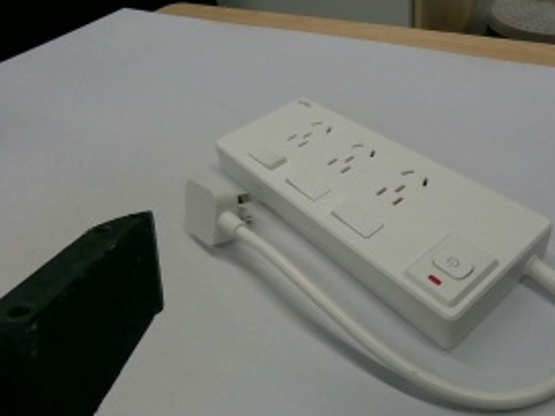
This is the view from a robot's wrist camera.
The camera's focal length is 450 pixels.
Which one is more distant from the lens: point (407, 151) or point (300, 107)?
The farther one is point (300, 107).
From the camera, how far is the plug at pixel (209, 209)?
Estimated at 0.265 m.
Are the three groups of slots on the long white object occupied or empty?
Empty
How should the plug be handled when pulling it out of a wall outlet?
Grip the plug's body firmly rather than tugging on its cord.
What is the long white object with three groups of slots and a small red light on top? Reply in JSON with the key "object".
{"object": "power strip"}
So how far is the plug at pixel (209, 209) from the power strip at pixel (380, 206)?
It's about 0.100 m.
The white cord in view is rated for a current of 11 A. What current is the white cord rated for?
11 A
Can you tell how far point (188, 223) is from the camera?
I'd say 0.287 m.
